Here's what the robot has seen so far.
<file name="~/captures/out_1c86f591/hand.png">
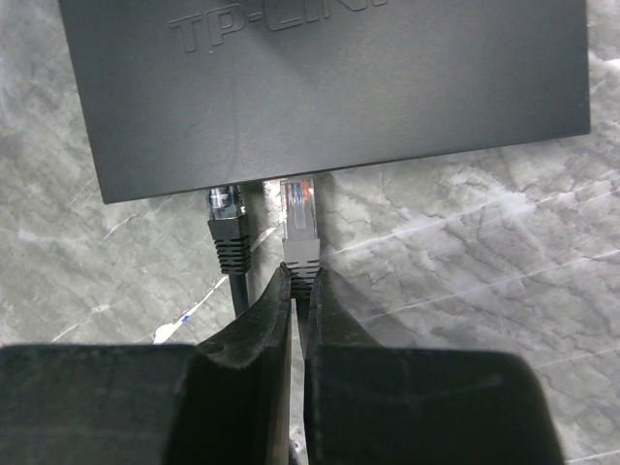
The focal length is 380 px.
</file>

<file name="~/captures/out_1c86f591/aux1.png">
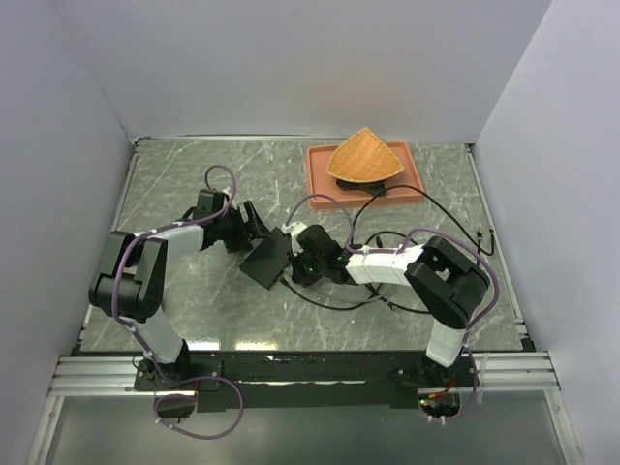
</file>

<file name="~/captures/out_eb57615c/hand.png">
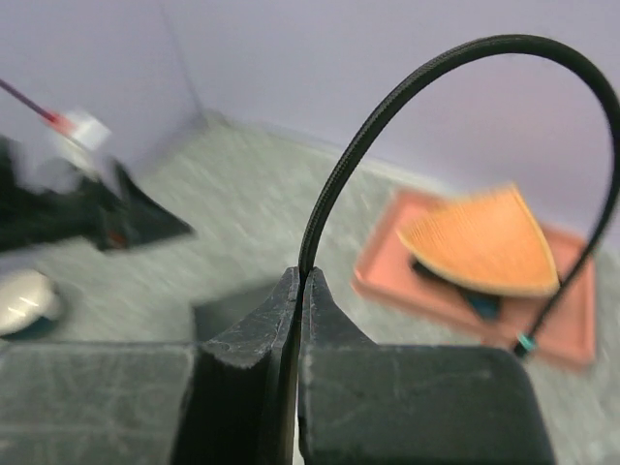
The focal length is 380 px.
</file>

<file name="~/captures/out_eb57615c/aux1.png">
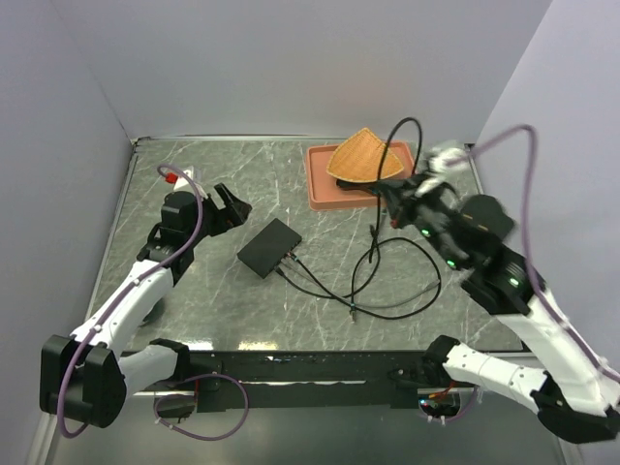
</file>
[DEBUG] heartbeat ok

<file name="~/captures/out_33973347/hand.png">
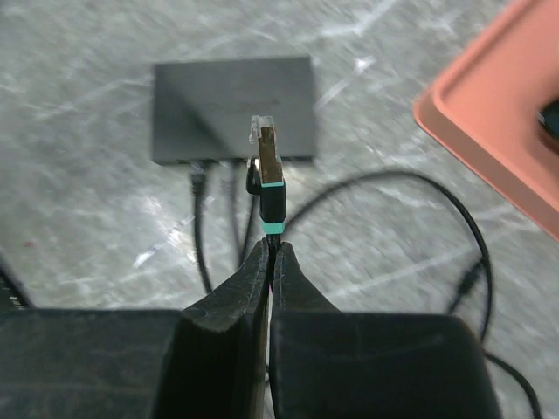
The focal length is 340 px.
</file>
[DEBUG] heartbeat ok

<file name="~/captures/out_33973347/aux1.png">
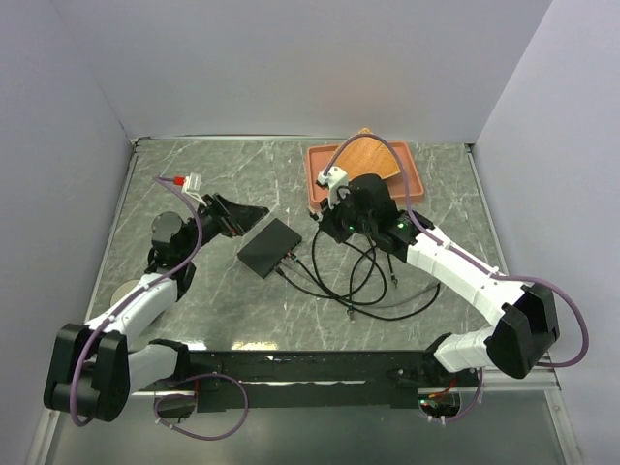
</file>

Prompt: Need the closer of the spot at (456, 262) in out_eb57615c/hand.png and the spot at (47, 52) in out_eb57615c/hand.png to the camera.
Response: The spot at (456, 262) in out_eb57615c/hand.png.

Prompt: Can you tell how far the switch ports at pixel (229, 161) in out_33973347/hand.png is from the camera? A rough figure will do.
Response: 33 centimeters.

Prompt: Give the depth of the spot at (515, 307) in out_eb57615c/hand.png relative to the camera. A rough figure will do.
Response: 57 centimeters.

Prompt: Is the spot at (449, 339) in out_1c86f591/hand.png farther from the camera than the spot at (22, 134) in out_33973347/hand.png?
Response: No.

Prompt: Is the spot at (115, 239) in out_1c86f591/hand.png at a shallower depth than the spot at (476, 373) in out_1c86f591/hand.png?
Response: No.

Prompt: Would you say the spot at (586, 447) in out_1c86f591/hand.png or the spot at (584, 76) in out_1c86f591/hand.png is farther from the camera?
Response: The spot at (586, 447) in out_1c86f591/hand.png.

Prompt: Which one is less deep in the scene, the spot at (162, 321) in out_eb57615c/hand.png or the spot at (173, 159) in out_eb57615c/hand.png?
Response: The spot at (162, 321) in out_eb57615c/hand.png.

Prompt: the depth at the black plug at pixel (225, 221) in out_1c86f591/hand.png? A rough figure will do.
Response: 14 centimeters.

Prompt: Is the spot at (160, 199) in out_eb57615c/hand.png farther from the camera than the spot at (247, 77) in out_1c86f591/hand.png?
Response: Yes.

